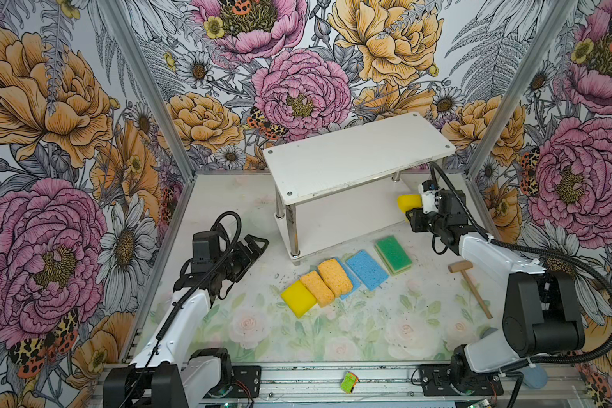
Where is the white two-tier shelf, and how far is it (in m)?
(332, 190), 0.726 m
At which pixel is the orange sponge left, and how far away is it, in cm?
(322, 296), 87.2 cm
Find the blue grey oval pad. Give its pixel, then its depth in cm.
(536, 377), 74.7 cm
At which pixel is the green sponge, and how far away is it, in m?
(398, 261), 0.936 m
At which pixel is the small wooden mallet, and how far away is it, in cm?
(457, 266), 95.3 cm
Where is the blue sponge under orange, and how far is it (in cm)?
(354, 279), 92.2 cm
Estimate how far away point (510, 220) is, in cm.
105.0
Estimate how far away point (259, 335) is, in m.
0.83
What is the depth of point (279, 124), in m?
1.11
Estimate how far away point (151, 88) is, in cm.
96.6
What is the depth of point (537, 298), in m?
0.46
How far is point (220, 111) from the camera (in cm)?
106.9
